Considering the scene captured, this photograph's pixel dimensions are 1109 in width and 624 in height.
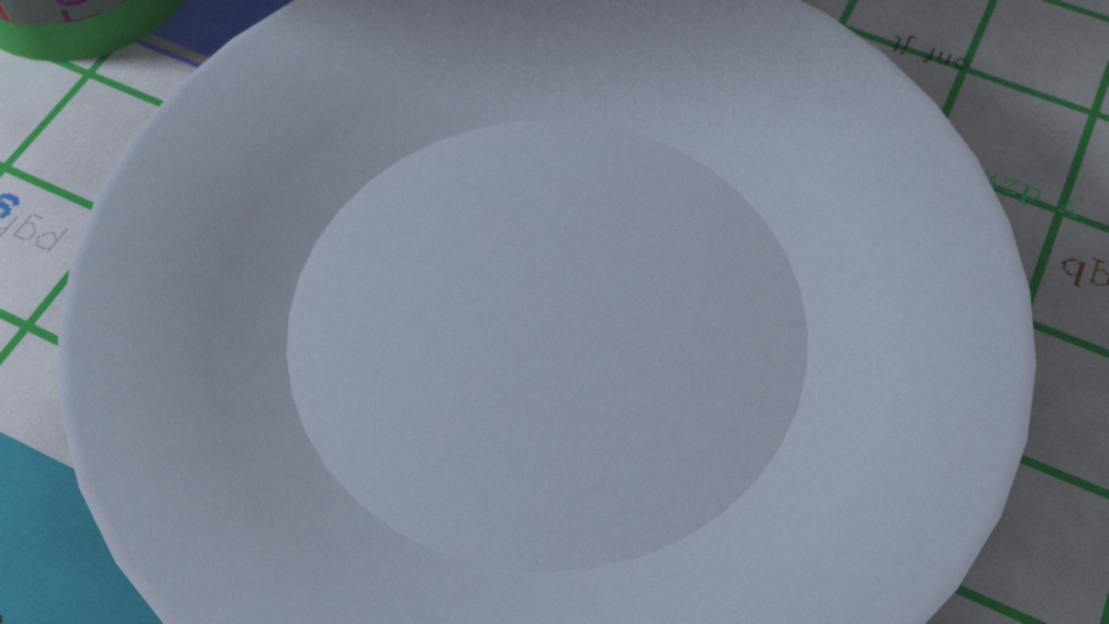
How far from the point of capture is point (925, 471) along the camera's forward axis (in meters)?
0.28

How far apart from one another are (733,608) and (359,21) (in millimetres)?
187

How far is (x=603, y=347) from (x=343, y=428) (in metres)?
0.07

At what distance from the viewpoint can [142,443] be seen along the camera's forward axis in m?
0.28

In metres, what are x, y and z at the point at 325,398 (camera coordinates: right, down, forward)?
(-0.055, 0.021, 0.301)

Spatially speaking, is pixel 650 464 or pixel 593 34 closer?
pixel 650 464

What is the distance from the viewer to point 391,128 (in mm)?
340

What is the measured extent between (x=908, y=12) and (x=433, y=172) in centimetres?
15.2

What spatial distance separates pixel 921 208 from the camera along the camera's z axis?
31.2 cm

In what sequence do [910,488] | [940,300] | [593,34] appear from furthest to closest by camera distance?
[593,34] > [940,300] > [910,488]

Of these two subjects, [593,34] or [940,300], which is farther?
[593,34]

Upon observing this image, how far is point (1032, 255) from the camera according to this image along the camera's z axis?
0.33 metres

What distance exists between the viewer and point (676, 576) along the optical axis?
0.903 ft

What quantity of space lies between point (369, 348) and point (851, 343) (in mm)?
119

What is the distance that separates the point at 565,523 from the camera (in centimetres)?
28.5

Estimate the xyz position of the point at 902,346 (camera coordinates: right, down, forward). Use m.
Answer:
(0.084, 0.008, 0.299)

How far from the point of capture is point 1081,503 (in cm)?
29.1

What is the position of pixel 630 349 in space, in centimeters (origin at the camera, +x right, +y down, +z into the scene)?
(1.9, 0.9, 30.8)

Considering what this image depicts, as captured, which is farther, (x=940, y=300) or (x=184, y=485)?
(x=940, y=300)

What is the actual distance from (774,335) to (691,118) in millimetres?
69

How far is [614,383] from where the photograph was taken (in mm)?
303

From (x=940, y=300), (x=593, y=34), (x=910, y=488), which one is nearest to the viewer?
(x=910, y=488)
